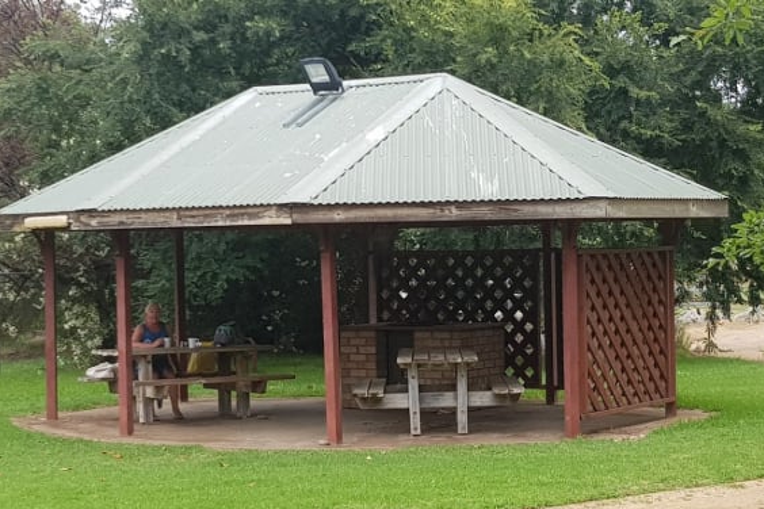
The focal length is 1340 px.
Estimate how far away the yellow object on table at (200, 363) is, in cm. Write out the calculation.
Endpoints: (187, 363), (217, 363)
Actual span ≈ 34.4 cm
Span in pixels = 217 - 187 = 30 px
Depth = focal length · actual span / span in pixels = 1340 · 34.4 / 30 = 1536.5 cm
